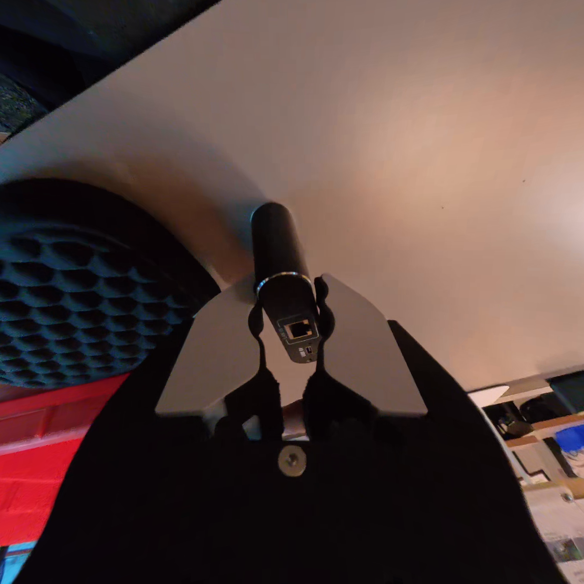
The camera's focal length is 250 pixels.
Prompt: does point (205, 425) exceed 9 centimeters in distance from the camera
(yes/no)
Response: No

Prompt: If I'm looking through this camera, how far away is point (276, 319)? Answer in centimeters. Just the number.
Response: 10.7

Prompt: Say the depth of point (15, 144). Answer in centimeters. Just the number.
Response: 9.0

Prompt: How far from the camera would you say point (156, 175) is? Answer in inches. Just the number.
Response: 4.1

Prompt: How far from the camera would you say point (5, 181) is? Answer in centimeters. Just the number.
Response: 9.8

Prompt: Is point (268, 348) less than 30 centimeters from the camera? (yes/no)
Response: Yes

